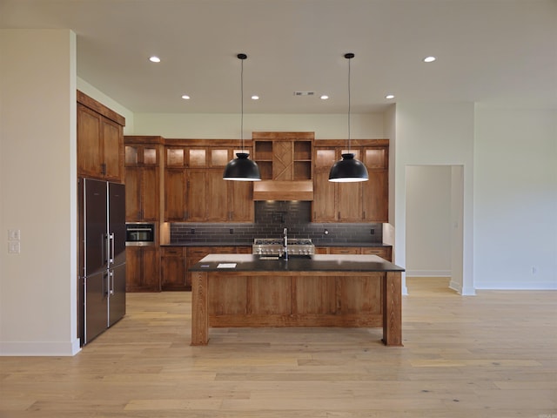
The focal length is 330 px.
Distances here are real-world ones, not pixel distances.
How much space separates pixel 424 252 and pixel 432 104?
11.0 feet

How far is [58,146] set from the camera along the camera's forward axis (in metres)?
3.39

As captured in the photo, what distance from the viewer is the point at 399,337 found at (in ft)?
12.0

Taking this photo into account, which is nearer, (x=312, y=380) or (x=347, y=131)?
(x=312, y=380)

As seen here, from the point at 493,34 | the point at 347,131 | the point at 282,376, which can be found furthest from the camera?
the point at 347,131

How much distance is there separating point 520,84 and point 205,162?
544 cm

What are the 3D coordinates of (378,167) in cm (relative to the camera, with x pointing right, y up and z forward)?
(195, 81, 636)

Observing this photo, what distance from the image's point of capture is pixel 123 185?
4559 mm

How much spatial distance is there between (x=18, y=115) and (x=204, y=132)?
11.7 feet

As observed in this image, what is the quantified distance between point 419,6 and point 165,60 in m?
2.96

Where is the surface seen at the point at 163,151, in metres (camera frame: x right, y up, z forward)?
(-2.23, 1.12, 6.29)

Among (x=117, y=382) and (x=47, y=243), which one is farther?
(x=47, y=243)

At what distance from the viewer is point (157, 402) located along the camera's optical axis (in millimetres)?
2574

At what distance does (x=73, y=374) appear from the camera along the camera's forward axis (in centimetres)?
301

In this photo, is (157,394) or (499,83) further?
(499,83)

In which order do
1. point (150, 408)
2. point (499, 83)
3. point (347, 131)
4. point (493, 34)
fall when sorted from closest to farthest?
point (150, 408)
point (493, 34)
point (499, 83)
point (347, 131)

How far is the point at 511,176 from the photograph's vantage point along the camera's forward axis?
20.7ft

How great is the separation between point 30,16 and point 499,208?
7641 millimetres

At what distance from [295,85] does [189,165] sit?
2.66 m

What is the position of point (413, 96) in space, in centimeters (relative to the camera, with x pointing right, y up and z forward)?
(231, 192, 555)

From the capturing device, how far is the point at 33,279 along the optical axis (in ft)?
11.1

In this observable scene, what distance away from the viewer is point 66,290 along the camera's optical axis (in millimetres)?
3402

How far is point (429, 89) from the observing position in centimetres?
521
